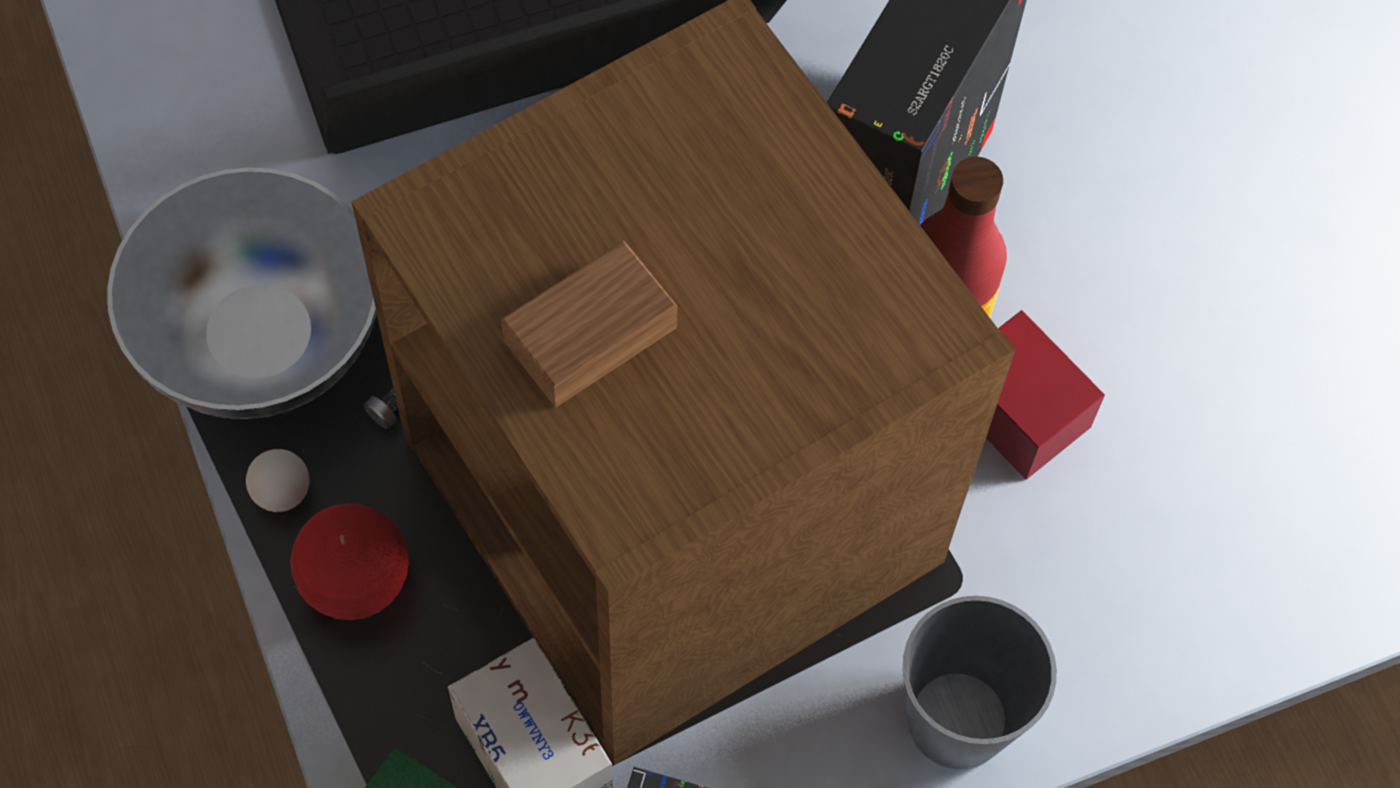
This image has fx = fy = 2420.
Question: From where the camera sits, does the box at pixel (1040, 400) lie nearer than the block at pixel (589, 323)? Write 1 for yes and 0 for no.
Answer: 0

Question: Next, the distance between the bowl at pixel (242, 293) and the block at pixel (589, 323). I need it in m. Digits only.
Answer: 0.46

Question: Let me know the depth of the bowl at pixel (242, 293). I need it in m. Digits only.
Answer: 1.61

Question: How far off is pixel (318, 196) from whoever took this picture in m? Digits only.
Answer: 1.58

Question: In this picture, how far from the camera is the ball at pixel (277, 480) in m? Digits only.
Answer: 1.52

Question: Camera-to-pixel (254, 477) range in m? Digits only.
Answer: 1.53

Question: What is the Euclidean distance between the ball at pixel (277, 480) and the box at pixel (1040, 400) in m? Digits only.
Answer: 0.49

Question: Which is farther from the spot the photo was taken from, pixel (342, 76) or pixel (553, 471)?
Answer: pixel (342, 76)

